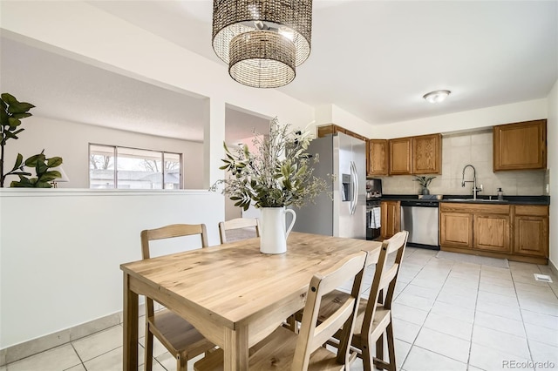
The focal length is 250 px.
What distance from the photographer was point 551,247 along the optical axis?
333 cm

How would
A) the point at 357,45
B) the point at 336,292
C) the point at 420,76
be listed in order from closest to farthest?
the point at 336,292 → the point at 357,45 → the point at 420,76

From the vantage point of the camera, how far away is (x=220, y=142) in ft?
9.00

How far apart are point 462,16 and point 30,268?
376cm

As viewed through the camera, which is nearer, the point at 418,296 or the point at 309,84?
the point at 418,296

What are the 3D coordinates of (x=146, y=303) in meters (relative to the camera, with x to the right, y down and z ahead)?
(-0.70, 0.63, 1.32)

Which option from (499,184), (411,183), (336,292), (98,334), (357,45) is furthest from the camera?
(411,183)

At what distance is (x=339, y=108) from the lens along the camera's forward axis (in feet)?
13.9

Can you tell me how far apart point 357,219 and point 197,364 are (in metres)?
3.12

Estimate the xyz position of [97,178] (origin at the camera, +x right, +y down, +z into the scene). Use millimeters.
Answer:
(-4360, -157, 5934)

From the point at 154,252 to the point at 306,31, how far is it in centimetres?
216

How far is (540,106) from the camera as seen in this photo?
3812 millimetres

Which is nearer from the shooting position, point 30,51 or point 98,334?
point 98,334

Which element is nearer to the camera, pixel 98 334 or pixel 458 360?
pixel 458 360

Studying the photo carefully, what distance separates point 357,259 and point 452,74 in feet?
10.8

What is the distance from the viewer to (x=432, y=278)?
10.0 ft

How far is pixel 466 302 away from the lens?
7.88ft

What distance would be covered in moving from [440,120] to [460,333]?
401 cm

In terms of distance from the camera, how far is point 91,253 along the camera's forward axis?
6.29ft

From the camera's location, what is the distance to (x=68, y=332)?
1793 mm

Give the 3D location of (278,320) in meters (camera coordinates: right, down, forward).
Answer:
(0.00, 0.45, 0.83)

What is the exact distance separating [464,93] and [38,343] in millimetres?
5336

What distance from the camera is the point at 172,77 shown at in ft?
7.84
